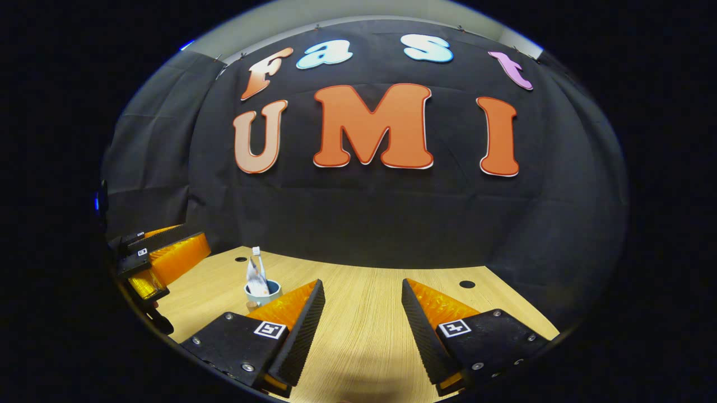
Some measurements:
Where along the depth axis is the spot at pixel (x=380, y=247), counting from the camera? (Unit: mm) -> 495 millimetres
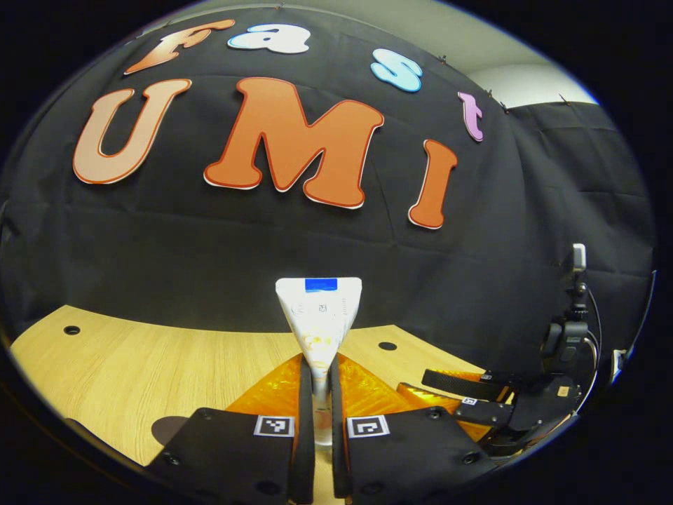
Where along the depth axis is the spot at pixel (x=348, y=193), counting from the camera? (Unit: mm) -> 564 millimetres
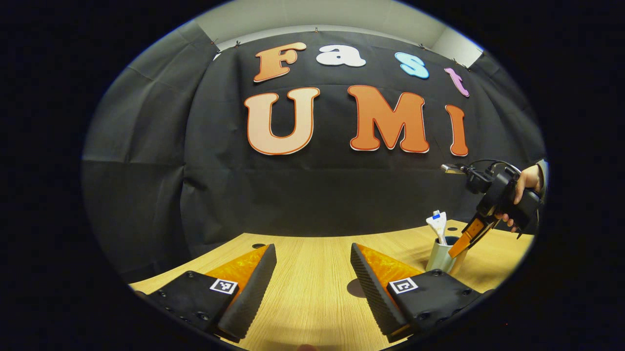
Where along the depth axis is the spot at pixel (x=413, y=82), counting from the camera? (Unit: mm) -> 549 millimetres
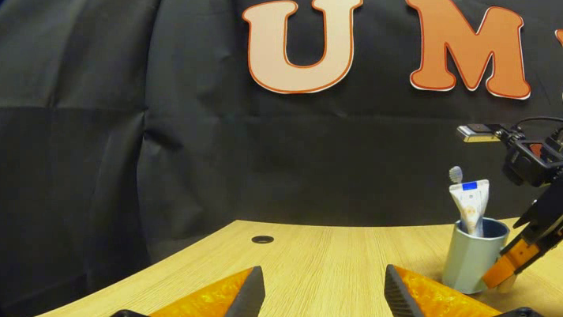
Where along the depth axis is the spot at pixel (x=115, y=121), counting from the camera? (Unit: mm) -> 522 millimetres
